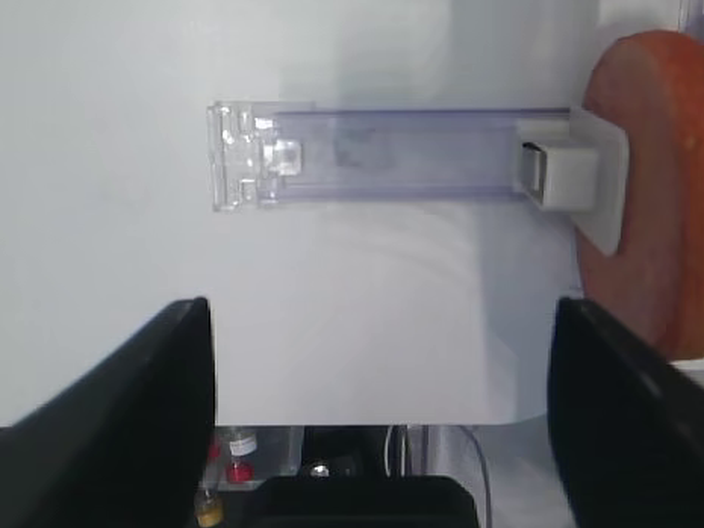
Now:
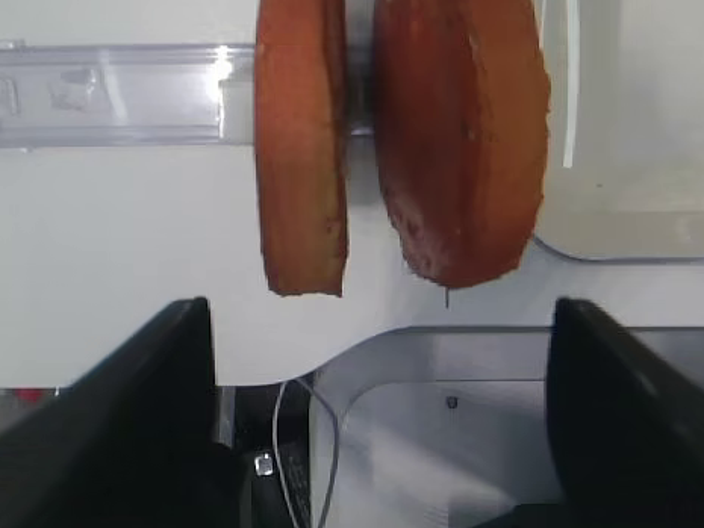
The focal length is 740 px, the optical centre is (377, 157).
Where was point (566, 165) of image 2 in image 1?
out of view
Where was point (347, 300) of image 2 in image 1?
hidden
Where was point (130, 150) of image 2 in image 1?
[406, 205]
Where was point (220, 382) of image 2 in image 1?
[468, 423]
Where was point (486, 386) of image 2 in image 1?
hidden
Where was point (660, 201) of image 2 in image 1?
out of view
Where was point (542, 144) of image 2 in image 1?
out of view
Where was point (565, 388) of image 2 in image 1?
on the gripper
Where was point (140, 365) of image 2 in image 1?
on the gripper
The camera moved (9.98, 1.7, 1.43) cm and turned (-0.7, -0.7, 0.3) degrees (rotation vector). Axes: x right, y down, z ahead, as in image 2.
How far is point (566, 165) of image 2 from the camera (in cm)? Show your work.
In image 1: out of view, so can't triangulate
Estimated depth: about 26.2 cm
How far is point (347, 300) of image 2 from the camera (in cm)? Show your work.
In image 1: hidden, so can't triangulate
Estimated depth: about 27.4 cm
